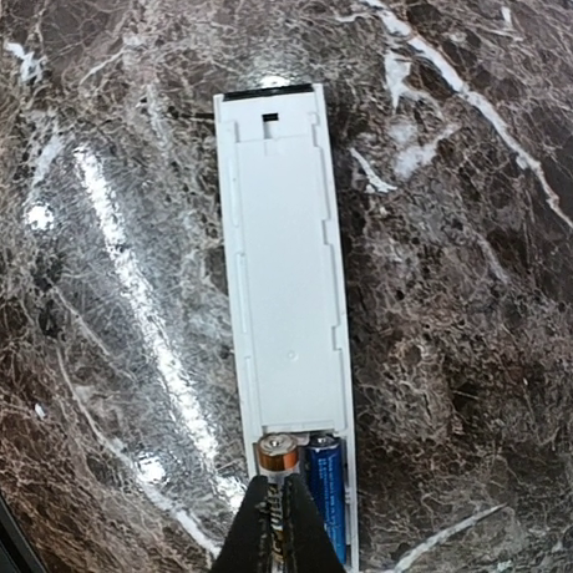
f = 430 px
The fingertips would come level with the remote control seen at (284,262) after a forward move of 3.3 cm.
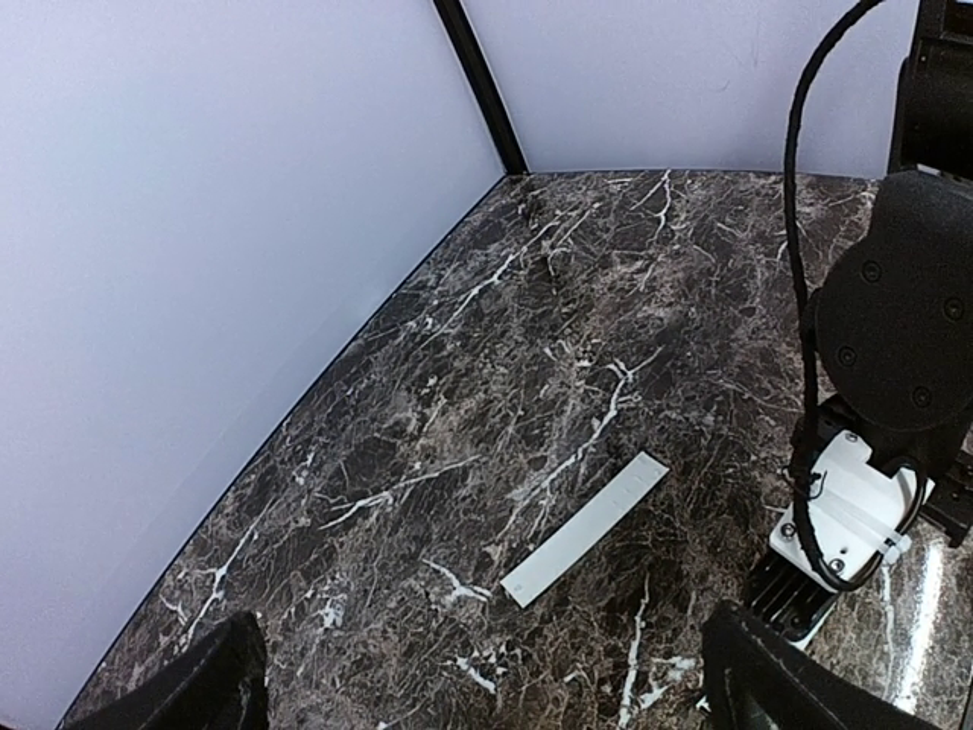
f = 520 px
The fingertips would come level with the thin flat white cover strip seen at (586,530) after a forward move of 22.4 cm.
